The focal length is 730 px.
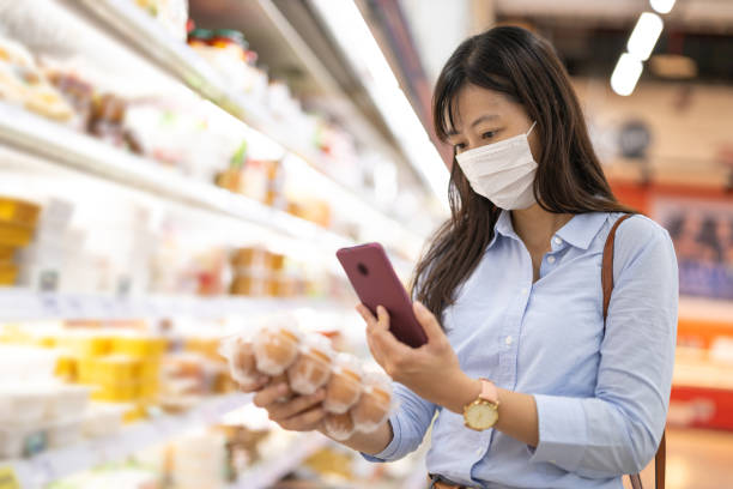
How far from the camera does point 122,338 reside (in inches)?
91.9

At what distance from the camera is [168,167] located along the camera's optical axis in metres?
2.19

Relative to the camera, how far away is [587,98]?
11.1 m

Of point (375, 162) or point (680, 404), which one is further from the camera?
point (680, 404)

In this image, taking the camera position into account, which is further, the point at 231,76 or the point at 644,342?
the point at 231,76

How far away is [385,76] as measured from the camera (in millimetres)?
2955

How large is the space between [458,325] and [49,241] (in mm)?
1051

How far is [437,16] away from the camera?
15.2 feet

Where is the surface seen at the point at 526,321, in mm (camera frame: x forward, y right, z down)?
(1296, 286, 138)

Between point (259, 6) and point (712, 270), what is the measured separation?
379 inches

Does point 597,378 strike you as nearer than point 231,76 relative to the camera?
Yes

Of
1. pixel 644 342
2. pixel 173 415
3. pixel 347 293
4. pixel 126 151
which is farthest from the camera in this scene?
pixel 347 293

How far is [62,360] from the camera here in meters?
2.17

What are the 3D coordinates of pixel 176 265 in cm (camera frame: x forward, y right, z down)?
(242, -63, 7)

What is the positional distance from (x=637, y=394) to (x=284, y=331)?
0.56m

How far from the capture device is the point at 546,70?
1378 millimetres

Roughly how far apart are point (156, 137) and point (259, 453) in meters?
1.42

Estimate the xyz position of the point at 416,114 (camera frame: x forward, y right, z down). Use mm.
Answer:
(3436, 235, -616)

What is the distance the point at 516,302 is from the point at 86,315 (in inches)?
39.4

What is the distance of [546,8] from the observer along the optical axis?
8992 mm

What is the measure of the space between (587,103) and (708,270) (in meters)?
3.05

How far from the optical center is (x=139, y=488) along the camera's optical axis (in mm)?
2307

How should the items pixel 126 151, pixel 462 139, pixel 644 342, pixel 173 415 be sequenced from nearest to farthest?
pixel 644 342, pixel 462 139, pixel 126 151, pixel 173 415
